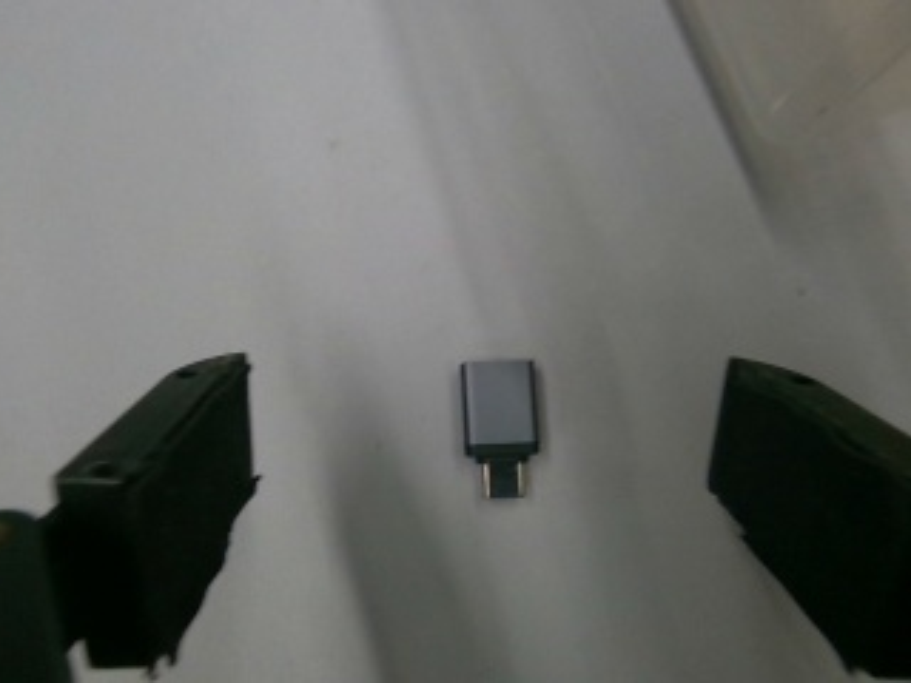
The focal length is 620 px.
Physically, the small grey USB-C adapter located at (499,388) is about 1.0 inches in length.
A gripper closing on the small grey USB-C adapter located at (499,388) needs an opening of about 0.5 inches.
